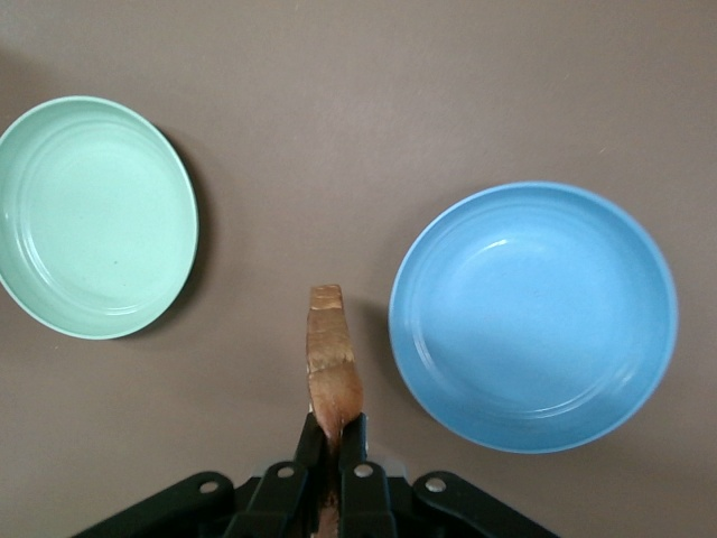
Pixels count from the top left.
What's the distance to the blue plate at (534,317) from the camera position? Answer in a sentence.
Its depth is about 32.2 cm.

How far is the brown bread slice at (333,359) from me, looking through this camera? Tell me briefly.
Roughly 15.9 cm.

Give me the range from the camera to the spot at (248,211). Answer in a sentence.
That's 35.7 cm.

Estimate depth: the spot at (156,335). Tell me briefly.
Depth: 38.4 cm.

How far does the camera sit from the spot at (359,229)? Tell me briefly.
34.4 cm or so.

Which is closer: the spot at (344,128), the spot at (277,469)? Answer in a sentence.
I'd say the spot at (277,469).

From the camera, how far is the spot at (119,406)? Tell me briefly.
39.9 cm or so.

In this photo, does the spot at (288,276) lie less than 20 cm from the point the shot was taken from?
no

